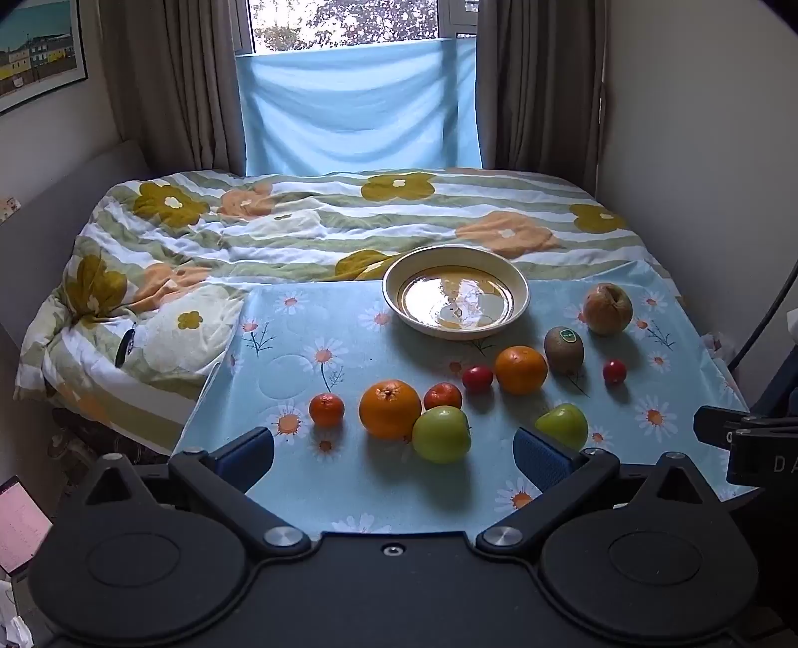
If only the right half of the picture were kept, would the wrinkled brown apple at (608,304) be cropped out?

no

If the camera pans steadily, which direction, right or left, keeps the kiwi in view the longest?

right

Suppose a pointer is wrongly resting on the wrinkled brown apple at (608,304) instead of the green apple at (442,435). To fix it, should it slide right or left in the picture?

left

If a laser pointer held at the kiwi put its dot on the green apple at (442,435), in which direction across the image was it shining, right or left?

left

